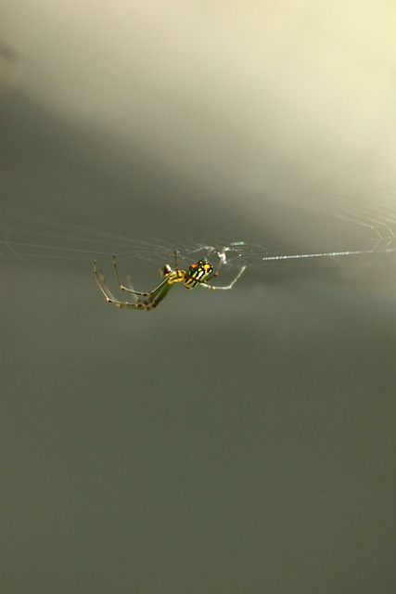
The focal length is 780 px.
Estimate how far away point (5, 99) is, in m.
0.083
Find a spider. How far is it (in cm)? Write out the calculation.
Position in the image: (166, 284)
Endpoints: (103, 293), (244, 269)
Apparent size = sqrt((244 - 103)^2 + (293 - 269)^2) = 143 px
True size: about 1.8 cm
Depth = focal length * true size / apparent size = 780 * 1.8 / 143 = 9.8 cm
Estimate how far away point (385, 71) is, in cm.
7.9
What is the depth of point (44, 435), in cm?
12.5
